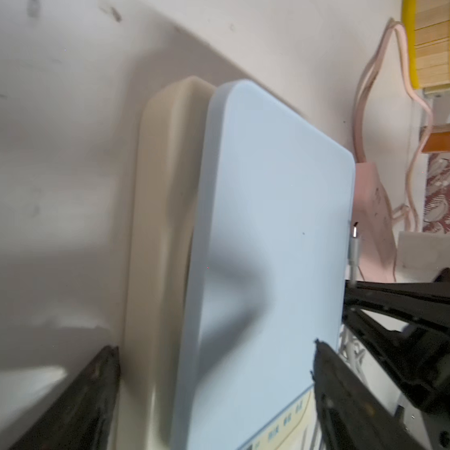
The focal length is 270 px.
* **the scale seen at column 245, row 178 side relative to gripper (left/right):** right
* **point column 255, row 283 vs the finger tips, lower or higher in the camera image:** higher
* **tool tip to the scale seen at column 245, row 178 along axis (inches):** 0.9
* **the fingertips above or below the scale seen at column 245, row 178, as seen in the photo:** below
